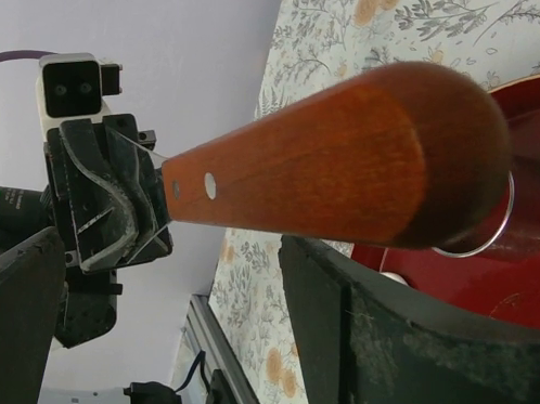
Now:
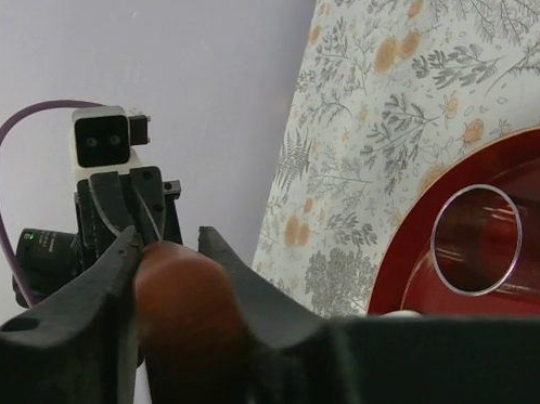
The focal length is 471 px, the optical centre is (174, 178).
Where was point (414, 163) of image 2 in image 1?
hidden
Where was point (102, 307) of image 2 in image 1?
on the gripper
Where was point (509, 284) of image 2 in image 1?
[496, 244]
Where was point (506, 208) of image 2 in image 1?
hidden
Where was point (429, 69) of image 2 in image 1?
[413, 20]
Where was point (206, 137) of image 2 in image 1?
[179, 97]
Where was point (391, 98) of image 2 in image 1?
[372, 52]
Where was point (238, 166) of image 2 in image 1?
[211, 127]
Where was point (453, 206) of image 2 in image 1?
hidden
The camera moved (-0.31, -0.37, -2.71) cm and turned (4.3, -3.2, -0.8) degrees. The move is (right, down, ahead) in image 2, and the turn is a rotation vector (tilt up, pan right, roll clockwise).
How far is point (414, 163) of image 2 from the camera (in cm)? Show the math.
Match in image 1: hidden, so can't triangulate
Depth by eye ≈ 42.1 cm
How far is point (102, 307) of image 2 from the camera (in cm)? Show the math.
Match in image 1: it moves with the camera, so can't triangulate
Depth by eye ≈ 8.3 cm
